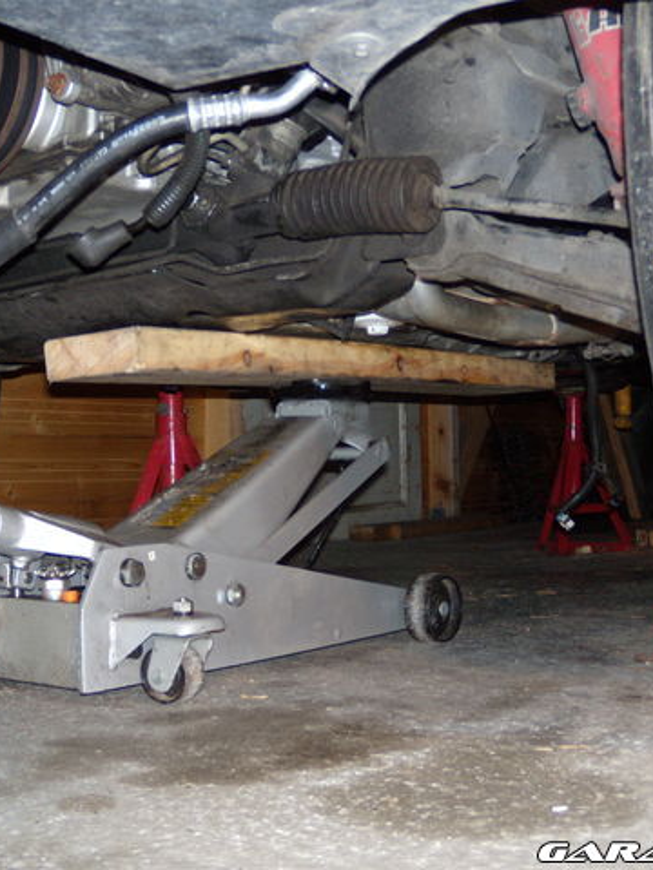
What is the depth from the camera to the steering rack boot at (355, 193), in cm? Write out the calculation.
Edge pixels: (270, 201), (436, 193)
Real size parallel to the image plane ≈ 13.6 cm
Size in pixels = √((436 − 270)² + (201 − 193)²) = 166 px
Focal length ≈ 1210 px
Distance = focal length × real size / size in pixels = 1210 × 13.6 / 166 = 99.1 cm
